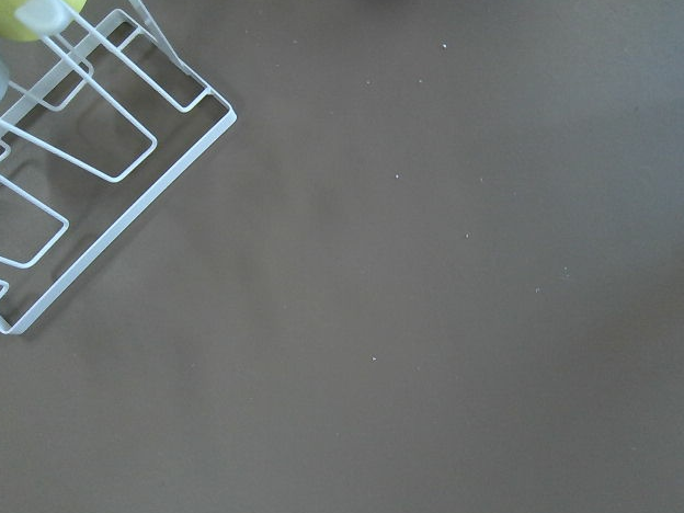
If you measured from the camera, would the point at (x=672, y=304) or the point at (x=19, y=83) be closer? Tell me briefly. the point at (x=672, y=304)
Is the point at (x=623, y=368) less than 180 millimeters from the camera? No
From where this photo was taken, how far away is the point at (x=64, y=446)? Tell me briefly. Roughly 349 millimeters.
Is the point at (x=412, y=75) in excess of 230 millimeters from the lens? Yes
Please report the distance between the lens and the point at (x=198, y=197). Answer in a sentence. Its depth is about 379 millimeters.
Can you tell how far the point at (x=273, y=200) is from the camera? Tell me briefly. About 375 millimeters from the camera.
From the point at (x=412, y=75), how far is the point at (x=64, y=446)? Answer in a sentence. The distance is about 365 millimeters.
